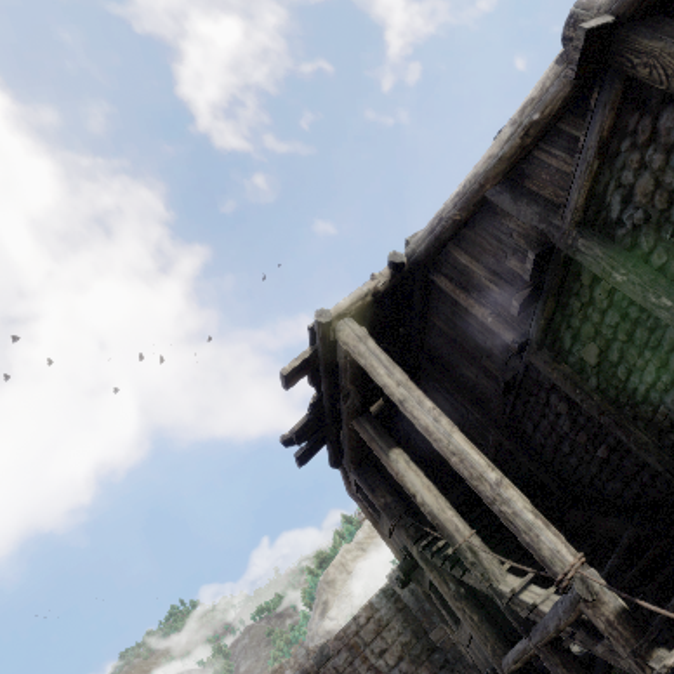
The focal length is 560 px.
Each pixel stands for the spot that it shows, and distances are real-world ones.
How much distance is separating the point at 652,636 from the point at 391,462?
508 centimetres

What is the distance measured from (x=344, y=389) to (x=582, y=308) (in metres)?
4.67

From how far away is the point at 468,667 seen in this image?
15.2 m

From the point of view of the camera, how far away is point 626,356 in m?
6.91

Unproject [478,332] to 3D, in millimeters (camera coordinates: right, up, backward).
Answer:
(2585, 88, -9702)

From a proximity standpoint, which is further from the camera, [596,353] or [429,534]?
[429,534]

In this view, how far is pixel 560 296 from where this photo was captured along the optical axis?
7.45m

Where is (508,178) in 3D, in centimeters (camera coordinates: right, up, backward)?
(238, 220, -732)

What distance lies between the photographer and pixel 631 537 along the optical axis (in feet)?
24.9

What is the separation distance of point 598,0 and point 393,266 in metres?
5.62

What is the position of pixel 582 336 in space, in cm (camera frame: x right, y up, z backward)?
(351, 2, -746)

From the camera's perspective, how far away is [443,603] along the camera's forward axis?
1211 centimetres

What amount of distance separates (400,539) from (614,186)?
960 cm

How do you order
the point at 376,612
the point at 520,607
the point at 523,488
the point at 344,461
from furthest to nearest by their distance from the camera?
the point at 376,612
the point at 344,461
the point at 523,488
the point at 520,607

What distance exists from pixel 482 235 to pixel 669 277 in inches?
124

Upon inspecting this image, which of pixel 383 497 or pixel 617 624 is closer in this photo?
pixel 617 624

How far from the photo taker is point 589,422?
8180mm

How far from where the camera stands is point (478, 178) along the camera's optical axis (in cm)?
759

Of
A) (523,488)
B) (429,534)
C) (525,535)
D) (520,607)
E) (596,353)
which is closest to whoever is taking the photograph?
(525,535)

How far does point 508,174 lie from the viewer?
723 centimetres

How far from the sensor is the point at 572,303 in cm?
734

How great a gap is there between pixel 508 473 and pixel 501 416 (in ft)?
5.65
